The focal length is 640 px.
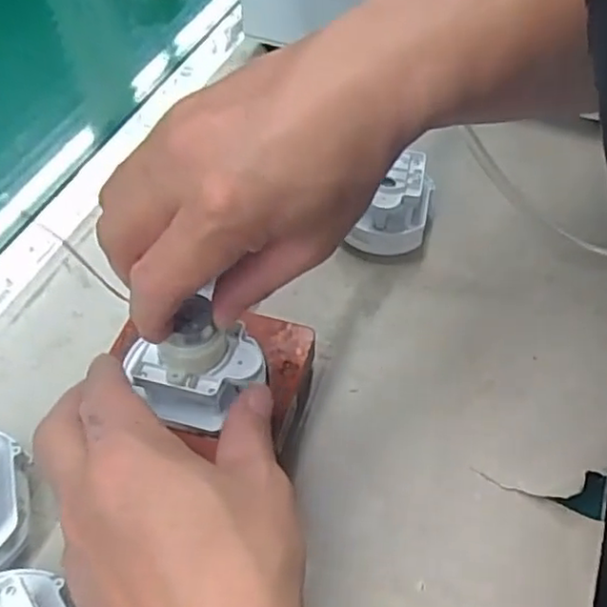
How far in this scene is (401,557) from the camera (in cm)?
30.3

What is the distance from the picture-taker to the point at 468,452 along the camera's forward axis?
33.8cm

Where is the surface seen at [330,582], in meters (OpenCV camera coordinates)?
(0.013, 0.133, 0.295)

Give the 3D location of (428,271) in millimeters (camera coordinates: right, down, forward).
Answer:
(83, -21, 417)

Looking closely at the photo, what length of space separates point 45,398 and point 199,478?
175 millimetres

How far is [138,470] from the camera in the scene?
0.217 m

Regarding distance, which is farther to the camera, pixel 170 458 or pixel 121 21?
pixel 121 21

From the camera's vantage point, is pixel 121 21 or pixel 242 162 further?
pixel 121 21

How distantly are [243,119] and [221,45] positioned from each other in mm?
379

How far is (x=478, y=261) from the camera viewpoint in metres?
0.418

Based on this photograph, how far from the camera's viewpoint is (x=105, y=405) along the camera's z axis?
242 mm

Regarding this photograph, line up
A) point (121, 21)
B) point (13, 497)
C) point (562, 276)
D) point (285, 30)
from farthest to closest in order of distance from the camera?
point (121, 21)
point (285, 30)
point (562, 276)
point (13, 497)

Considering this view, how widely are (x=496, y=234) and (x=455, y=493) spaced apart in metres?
0.185

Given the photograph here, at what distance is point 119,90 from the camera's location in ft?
3.944

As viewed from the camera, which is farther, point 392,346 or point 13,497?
point 392,346

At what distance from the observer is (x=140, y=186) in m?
0.237

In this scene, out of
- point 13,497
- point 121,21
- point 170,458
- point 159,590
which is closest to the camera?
point 159,590

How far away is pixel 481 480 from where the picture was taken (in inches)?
12.83

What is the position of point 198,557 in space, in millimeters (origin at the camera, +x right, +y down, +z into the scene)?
(-33, 81, 202)

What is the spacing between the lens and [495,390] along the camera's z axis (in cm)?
36.3

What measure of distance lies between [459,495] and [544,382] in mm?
91

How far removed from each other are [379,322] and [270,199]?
0.185m

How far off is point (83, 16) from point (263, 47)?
2.237 ft
